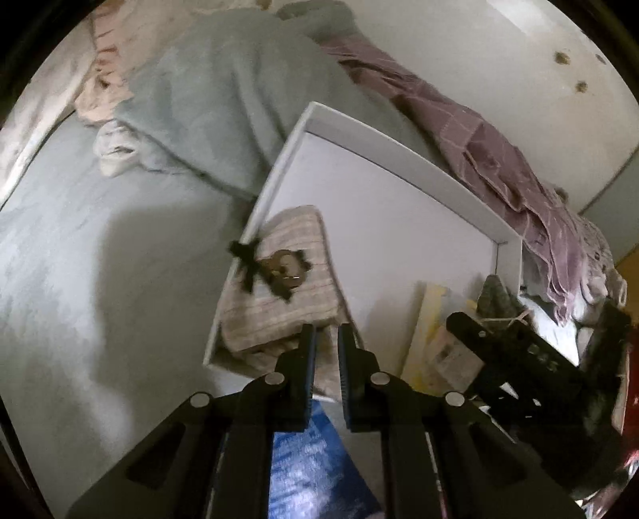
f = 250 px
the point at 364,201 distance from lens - 19cm
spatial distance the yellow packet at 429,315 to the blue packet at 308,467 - 15cm
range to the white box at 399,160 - 19cm
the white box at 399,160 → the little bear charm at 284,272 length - 14cm
